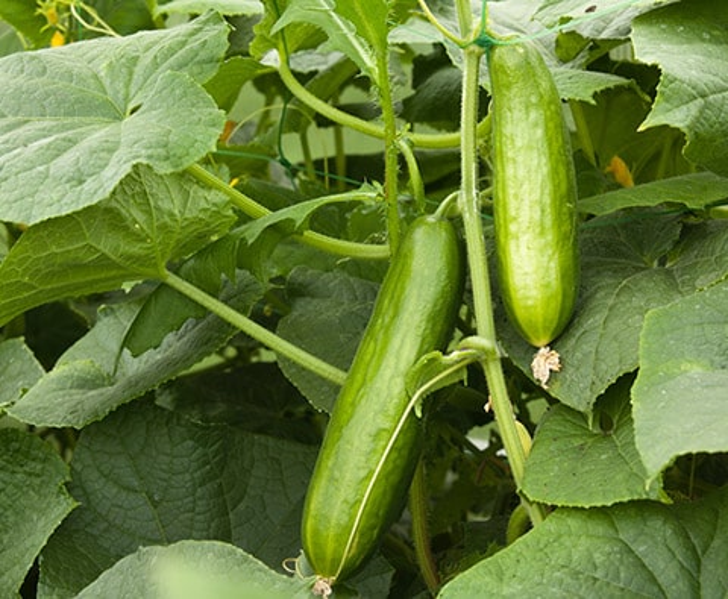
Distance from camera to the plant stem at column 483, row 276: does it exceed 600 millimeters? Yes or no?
Yes
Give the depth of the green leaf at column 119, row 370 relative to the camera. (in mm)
Its depth is about 1118 millimeters.
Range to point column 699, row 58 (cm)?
88.4 centimeters from the camera.
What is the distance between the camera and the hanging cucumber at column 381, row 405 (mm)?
The depth is 875 millimeters.
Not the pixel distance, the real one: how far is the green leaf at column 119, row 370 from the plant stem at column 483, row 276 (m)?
0.319 meters or so.
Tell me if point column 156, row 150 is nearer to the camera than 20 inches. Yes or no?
No
